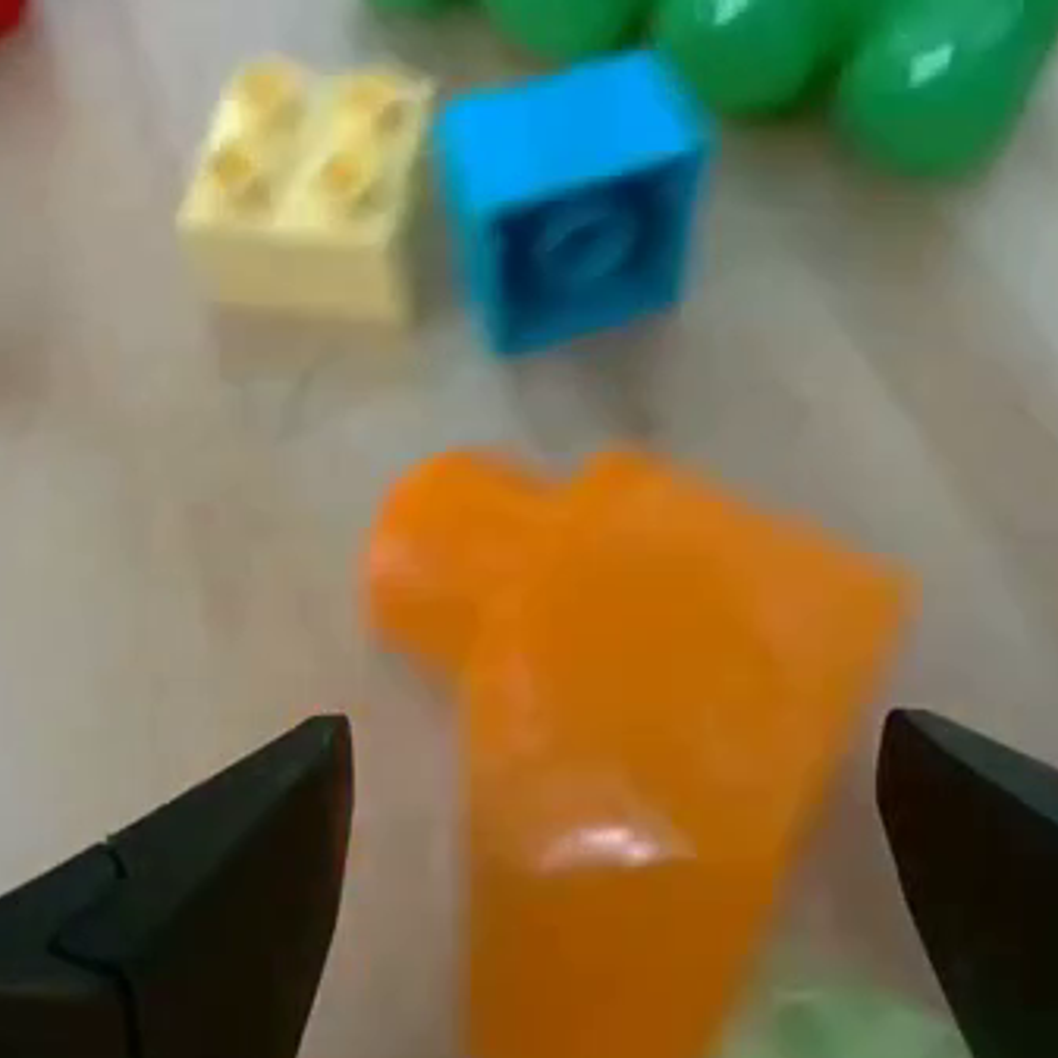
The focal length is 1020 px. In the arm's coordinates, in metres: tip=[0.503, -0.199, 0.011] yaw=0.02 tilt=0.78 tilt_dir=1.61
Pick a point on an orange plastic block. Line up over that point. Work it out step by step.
Orange plastic block: pixel (657, 629)
Spot straight below the gripper: (623, 752)
Error right in the image ≈ 0.003 m
Error up in the image ≈ 0.010 m
Image right, in the arm's axes = (cos(yaw), sin(yaw)) = (cos(0.02), sin(0.02)) = (1.000, 0.020)
Image up, in the arm's axes = (-sin(yaw), cos(yaw)) = (-0.020, 1.000)
Move = error right × image right + error up × image up = 0.003 × (1.000, 0.020) + 0.010 × (-0.020, 1.000) = (0.003, 0.010) m
Goal = tip + move = (0.503, -0.199) + (0.003, 0.010) = (0.506, -0.189) m
Length of the move = √(0.003² + 0.010²) = 0.010 m
Lined up before the move (within 0.02 m)? 0.010 < 0.02, so yes
